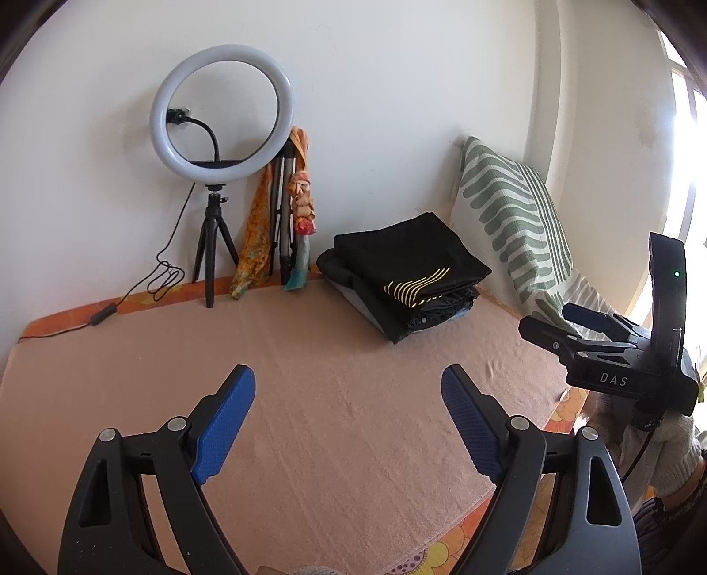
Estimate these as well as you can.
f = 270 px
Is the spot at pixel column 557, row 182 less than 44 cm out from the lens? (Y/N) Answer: N
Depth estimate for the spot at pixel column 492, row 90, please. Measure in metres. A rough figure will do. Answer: about 0.66 m
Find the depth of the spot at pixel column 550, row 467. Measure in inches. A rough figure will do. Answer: about 2 in
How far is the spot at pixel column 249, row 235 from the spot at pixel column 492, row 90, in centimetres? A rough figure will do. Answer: about 94 cm
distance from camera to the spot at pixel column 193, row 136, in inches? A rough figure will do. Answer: about 15 in
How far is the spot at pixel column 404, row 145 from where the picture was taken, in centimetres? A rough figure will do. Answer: about 63 cm
